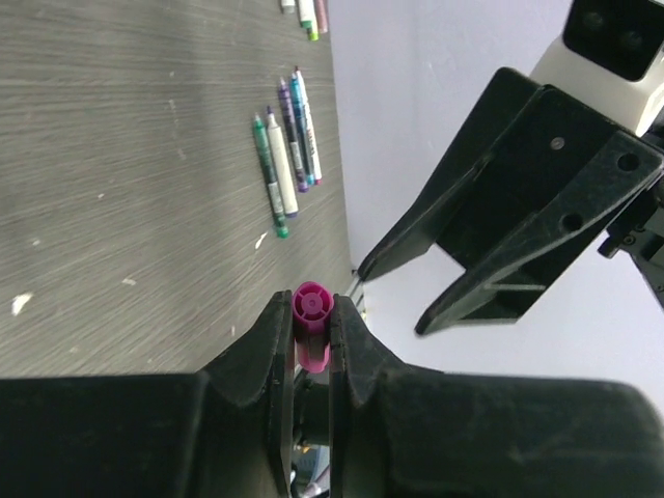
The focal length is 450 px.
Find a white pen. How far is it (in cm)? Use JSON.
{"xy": [275, 134], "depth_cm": 42.1}
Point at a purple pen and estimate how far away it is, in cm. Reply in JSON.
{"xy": [299, 166], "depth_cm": 48.5}
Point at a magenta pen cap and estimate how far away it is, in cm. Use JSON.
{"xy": [311, 298], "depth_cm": 12.8}
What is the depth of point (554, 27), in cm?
55.1
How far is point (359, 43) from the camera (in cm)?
61.7
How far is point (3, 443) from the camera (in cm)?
3.1
